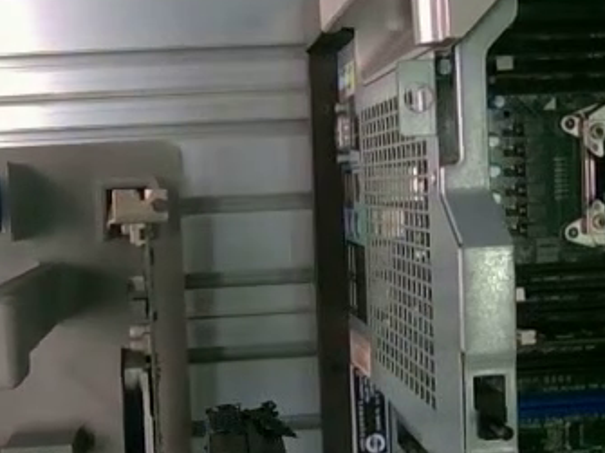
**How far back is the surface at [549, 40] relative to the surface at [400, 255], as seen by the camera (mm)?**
95

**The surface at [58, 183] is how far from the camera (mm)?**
357

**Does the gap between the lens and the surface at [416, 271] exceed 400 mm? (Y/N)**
N

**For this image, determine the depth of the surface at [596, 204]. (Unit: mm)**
385

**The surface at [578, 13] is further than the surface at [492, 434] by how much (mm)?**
157

